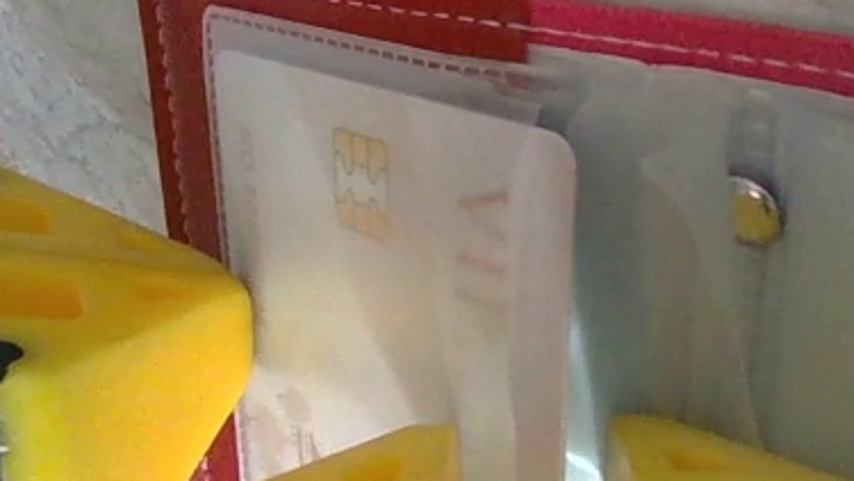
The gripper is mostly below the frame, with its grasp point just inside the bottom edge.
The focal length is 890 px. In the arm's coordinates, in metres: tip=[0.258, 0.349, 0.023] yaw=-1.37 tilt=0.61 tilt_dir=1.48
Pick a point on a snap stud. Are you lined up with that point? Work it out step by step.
Snap stud: pixel (761, 213)
Where the gripper would land, going straight down: (534, 461)
Error right in the picture: about 0.023 m
Error up in the picture: about 0.031 m
Picture right, in the arm's axes = (cos(yaw), sin(yaw)) = (cos(-1.37), sin(-1.37)) = (0.199, -0.980)
Picture up, in the arm's axes = (-sin(yaw), cos(yaw)) = (0.980, 0.199)
Move = error right * picture right + error up * picture up = 0.023 * (0.199, -0.980) + 0.031 * (0.980, 0.199) = (0.035, -0.016) m
New position = tip + move = (0.258, 0.349) + (0.035, -0.016) = (0.293, 0.333) m
Length of the move = sqrt(0.035^2 + (-0.016)^2) = 0.038 m
Lined up (within 0.02 m)? 0.038 >= 0.02, so no
